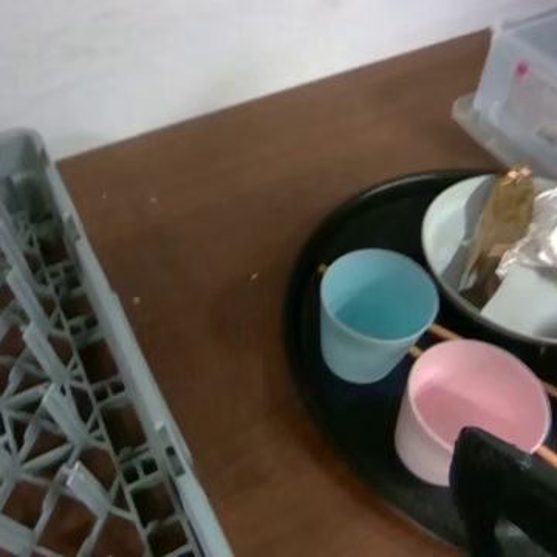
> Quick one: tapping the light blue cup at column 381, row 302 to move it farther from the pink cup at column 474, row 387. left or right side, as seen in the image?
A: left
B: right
B: right
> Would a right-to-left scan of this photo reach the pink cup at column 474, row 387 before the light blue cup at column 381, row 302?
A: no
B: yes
B: yes
